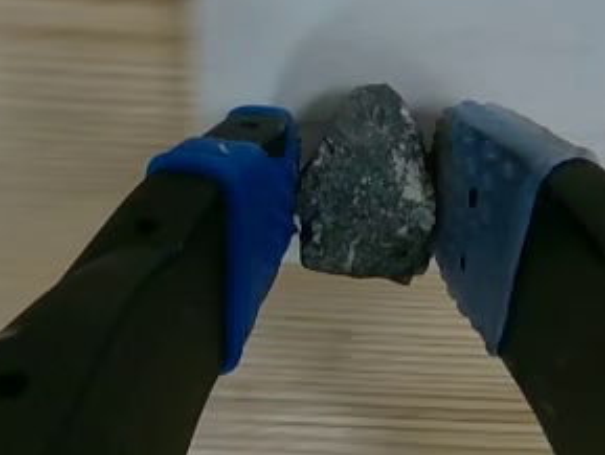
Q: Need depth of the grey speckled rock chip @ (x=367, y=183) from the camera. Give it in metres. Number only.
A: 0.128
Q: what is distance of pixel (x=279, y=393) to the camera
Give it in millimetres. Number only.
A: 162
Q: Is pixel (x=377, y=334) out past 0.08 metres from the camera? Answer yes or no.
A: Yes
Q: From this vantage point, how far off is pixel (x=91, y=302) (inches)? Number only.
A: 3.3
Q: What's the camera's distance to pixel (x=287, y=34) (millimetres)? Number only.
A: 115
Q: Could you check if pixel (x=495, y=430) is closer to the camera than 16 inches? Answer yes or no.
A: Yes
